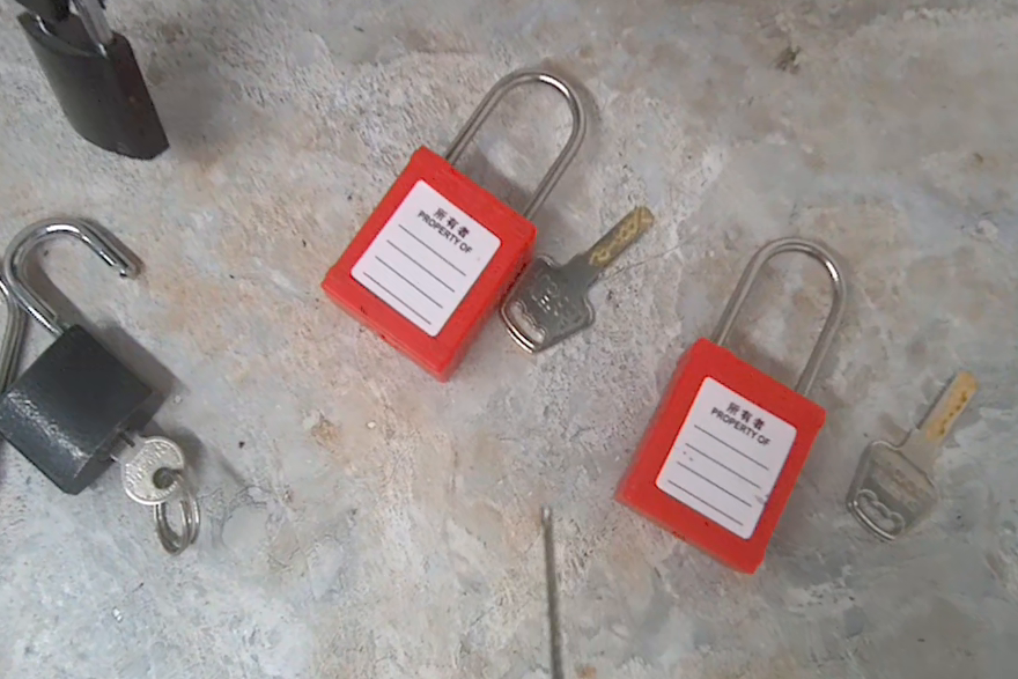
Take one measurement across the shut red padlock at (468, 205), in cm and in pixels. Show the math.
Physical size ≈ 4.0 cm
Endpoints: (409, 162), (531, 251)
Size in the image = √((531 - 409)² + (251 - 162)²) = 151 px
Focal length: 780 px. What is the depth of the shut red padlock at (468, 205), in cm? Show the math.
Distance = focal length · physical size / size in the image = 780 · 4.0 / 151 = 20.7 cm
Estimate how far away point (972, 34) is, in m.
0.249
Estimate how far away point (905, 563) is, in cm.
22.1
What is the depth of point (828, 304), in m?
0.231
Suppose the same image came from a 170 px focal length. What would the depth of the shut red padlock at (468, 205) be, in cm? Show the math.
Distance = focal length · physical size / size in the image = 170 · 4.0 / 151 = 4.5 cm
